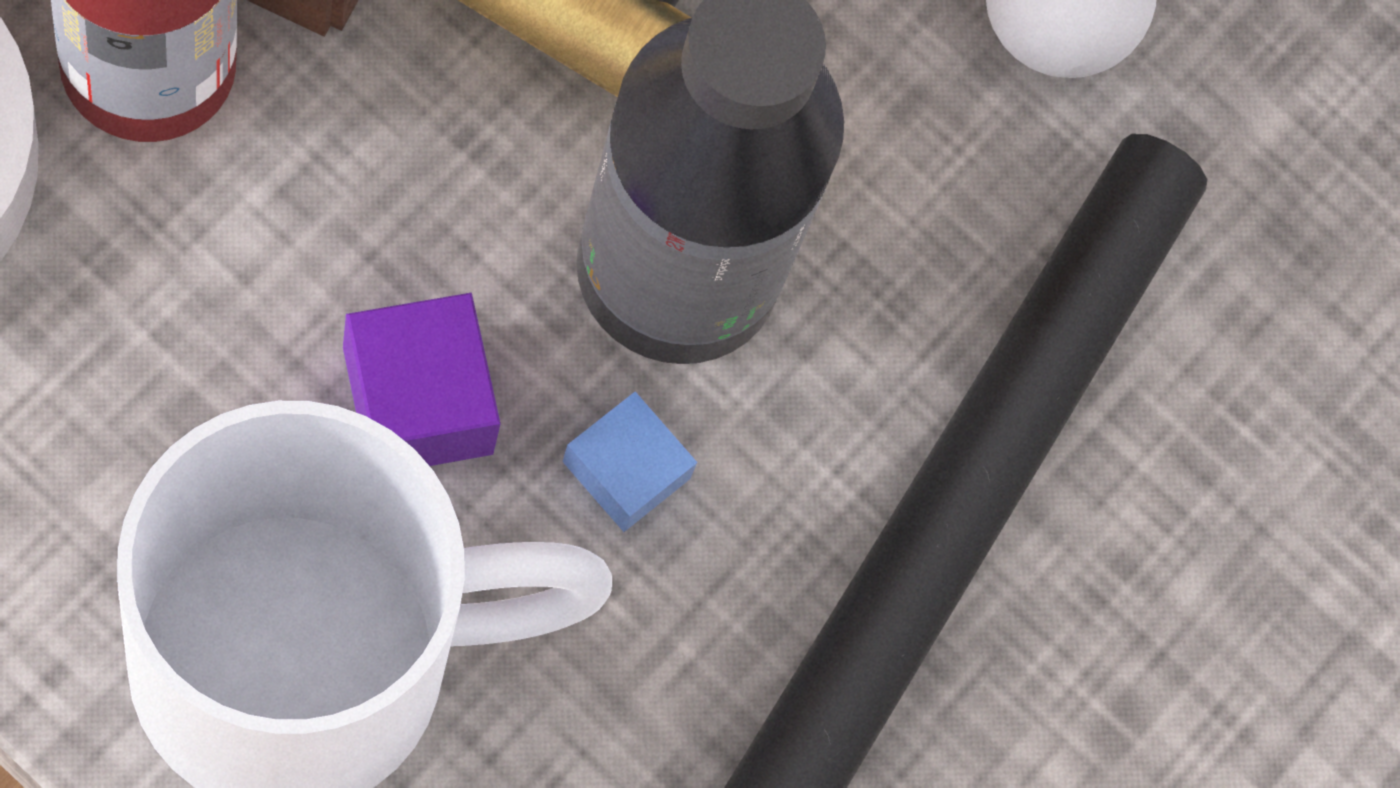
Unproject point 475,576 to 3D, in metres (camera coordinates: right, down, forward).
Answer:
(-0.050, 0.041, 0.781)

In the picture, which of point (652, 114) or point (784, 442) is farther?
point (784, 442)

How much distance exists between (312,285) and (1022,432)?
0.180m

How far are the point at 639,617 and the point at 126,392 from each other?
13.7cm

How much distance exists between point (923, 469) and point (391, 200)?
151mm

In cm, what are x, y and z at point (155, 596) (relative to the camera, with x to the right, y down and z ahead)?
(-13.1, 4.9, 84.3)

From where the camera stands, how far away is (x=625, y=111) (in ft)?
2.601

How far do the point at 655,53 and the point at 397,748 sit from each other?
0.172 metres

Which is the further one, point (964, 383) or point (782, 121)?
point (964, 383)

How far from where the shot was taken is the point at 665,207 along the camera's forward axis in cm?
79.3

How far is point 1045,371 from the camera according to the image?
2.846 ft

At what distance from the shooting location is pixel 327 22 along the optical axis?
89.3 centimetres

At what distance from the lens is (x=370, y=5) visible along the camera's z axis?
90.3 centimetres

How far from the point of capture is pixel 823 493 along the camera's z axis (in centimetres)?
87.7

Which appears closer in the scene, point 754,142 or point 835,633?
point 754,142

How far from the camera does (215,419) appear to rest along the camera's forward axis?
2.536ft

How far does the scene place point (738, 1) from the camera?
29.99 inches
